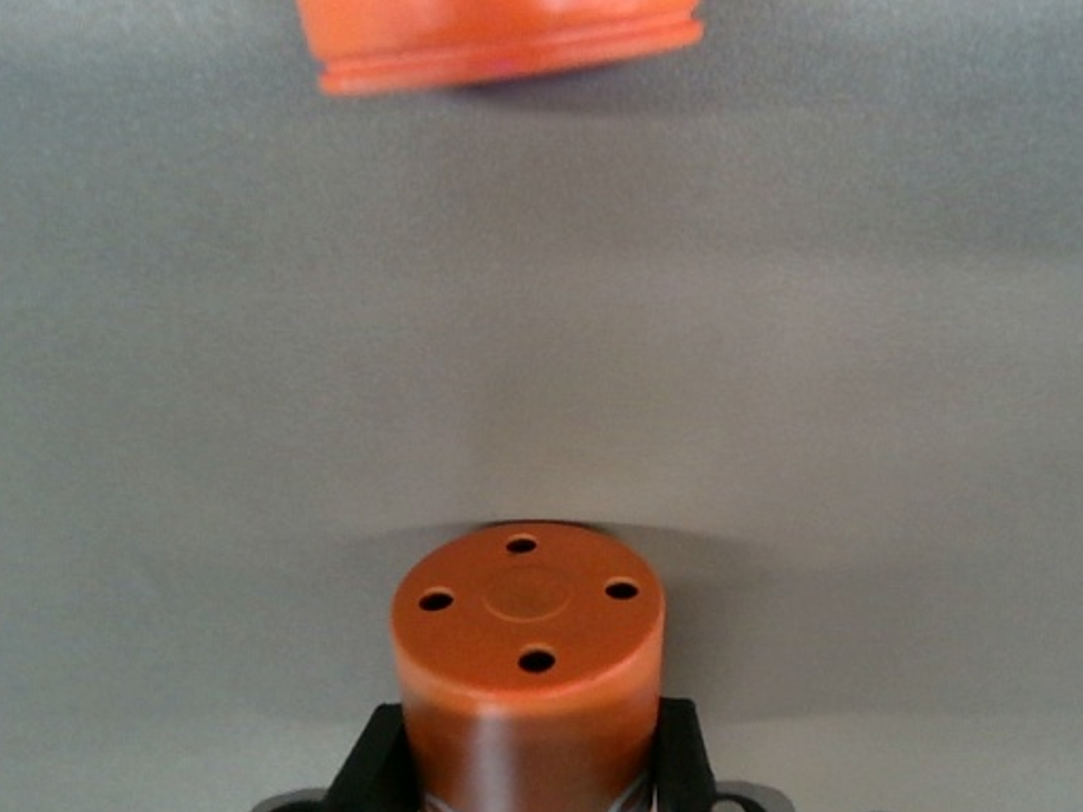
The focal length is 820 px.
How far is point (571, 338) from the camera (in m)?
0.136
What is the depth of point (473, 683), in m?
0.118
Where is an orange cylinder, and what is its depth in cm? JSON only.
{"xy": [526, 626], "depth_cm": 12.7}
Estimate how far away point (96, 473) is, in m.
0.150
